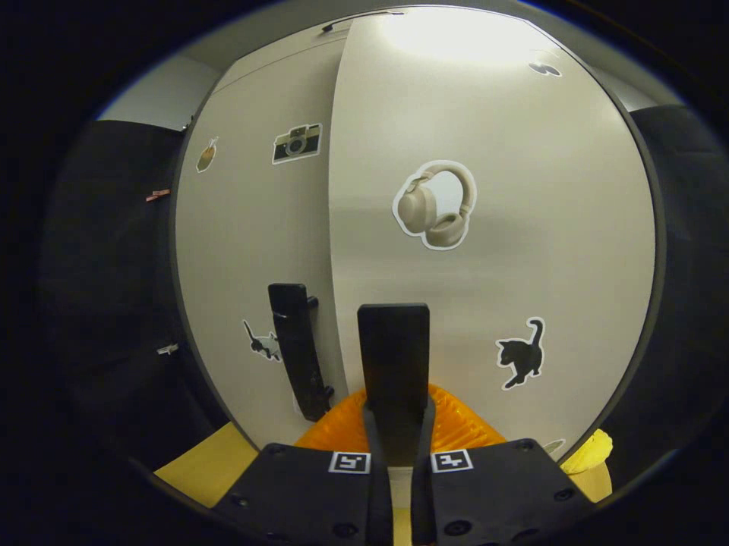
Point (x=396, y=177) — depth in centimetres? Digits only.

11.7

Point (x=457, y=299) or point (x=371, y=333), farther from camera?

point (x=457, y=299)

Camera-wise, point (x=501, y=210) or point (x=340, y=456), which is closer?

point (x=340, y=456)

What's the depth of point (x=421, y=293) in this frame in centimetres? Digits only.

12.2

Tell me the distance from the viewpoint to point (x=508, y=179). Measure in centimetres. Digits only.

10.1

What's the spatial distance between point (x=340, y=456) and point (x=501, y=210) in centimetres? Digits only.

13.8

